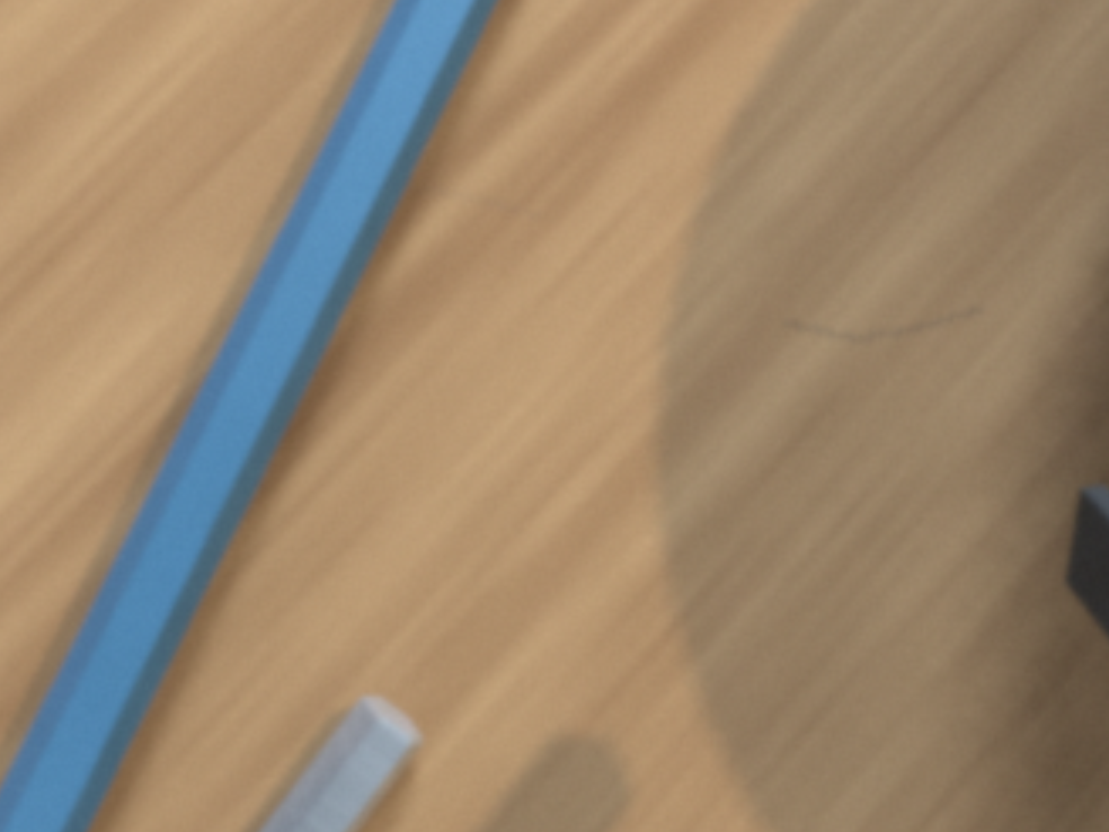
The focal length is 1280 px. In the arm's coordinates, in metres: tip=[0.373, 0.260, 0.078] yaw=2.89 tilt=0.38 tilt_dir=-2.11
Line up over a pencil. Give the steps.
Pencil: at (258, 373)
Spot straight below the gripper: (426, 482)
Error right in the picture ≈ -0.016 m
Error up in the picture ≈ 0.011 m
Picture right, in the arm's axes = (cos(yaw), sin(yaw)) = (cos(2.89), sin(2.89)) = (-0.969, 0.249)
Picture up, in the arm's axes = (-sin(yaw), cos(yaw)) = (-0.249, -0.969)
Move = error right * picture right + error up * picture up = -0.016 * (-0.969, 0.249) + 0.011 * (-0.249, -0.969) = (0.013, -0.015) m
New position = tip + move = (0.373, 0.260) + (0.013, -0.015) = (0.386, 0.245) m
Length of the move = sqrt(0.013^2 + (-0.015)^2) = 0.01985 m
Lined up already (within 0.02 m)? 0.01985 < 0.02, so yes
